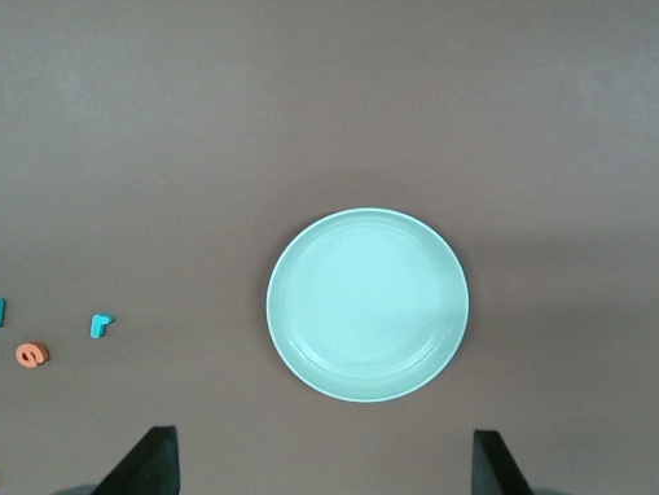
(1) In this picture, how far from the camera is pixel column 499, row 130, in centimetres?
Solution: I'd estimate 47.7cm.
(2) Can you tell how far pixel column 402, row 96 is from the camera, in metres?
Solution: The camera is 0.473m from pixel column 402, row 96.
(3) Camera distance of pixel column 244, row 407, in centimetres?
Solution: 53.5cm or so.
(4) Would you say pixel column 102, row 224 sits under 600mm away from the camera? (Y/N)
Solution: Y
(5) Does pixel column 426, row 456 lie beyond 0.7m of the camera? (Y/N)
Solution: N
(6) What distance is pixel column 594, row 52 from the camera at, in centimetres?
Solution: Approximately 46.1cm.
